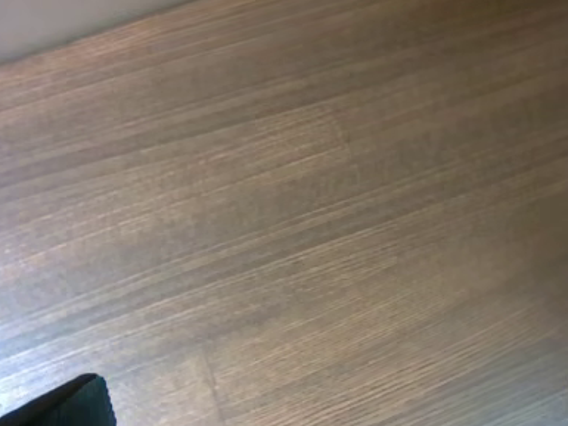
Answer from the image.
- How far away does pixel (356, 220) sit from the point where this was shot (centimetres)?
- approx. 38.7 centimetres
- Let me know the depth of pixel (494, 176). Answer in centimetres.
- approx. 39.0 centimetres
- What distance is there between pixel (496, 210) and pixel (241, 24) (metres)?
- approx. 0.278 metres
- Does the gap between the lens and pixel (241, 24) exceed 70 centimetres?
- nope
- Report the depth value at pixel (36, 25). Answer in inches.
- approx. 16.4 inches
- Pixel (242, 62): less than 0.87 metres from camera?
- yep
